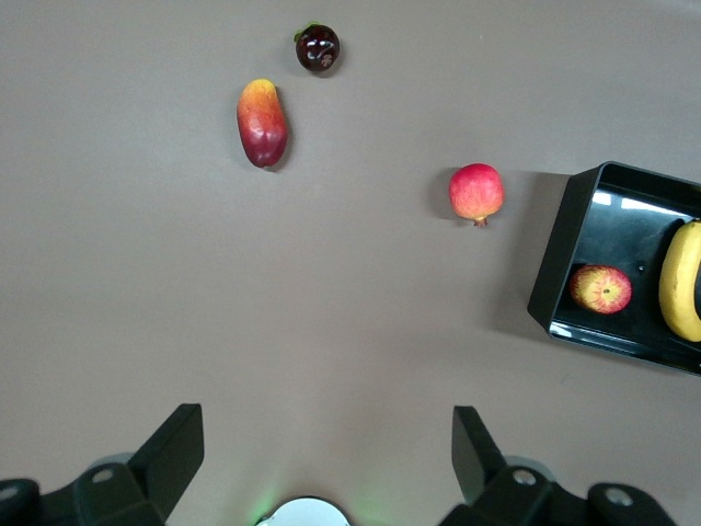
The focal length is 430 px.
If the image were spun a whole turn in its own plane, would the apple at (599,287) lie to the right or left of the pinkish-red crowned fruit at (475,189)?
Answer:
right
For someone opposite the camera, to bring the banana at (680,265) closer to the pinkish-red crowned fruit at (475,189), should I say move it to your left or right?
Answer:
right
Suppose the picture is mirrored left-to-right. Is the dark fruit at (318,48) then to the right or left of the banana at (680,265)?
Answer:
right
